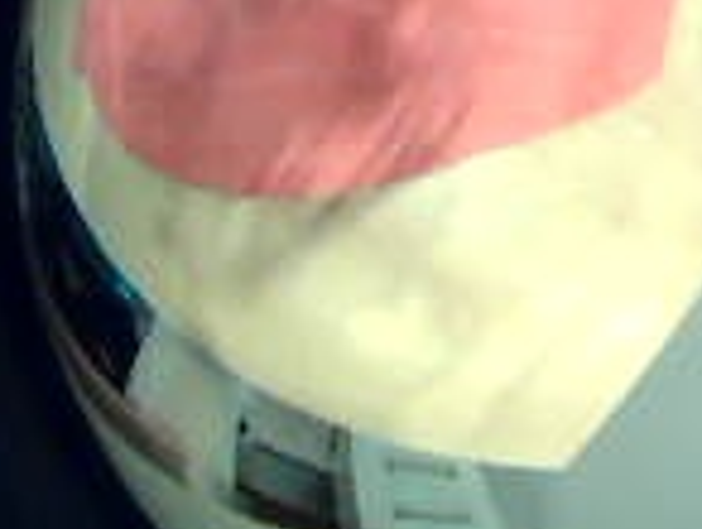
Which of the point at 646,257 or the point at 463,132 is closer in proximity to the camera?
the point at 463,132

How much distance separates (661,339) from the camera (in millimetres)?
260

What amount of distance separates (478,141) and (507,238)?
69 millimetres

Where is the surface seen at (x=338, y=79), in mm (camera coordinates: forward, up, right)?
(179, 81, -13)

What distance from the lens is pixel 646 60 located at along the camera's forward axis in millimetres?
138

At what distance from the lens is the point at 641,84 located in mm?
146

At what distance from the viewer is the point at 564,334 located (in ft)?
0.85

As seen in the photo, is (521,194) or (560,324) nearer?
(521,194)

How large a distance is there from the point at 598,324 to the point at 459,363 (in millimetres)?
110

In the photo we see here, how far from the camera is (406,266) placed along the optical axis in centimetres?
24.3

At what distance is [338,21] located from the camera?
165 millimetres

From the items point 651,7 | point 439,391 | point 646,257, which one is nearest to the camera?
point 651,7

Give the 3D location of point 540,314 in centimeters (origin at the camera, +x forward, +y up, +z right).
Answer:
(25.2, -4.1, 12.4)

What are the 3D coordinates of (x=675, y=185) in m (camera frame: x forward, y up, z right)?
(0.186, 0.043, 0.215)

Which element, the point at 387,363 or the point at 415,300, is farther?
the point at 387,363

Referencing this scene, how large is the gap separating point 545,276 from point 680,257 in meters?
0.12

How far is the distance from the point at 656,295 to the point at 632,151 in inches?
5.34

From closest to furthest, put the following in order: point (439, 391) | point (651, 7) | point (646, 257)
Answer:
1. point (651, 7)
2. point (646, 257)
3. point (439, 391)

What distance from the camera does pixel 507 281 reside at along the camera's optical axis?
24.0 centimetres

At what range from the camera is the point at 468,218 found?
22.1cm

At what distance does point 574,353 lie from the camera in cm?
27.0

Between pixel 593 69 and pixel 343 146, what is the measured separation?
14.0cm

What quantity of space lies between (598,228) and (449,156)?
0.12 metres
